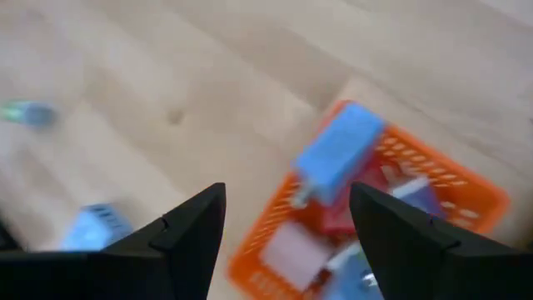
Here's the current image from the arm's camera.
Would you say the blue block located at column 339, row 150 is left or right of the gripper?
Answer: right
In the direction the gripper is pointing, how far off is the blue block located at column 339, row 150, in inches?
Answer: 2.2
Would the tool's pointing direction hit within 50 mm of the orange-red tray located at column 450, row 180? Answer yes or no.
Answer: no
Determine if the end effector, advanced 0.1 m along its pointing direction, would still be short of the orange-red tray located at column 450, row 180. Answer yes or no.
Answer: no
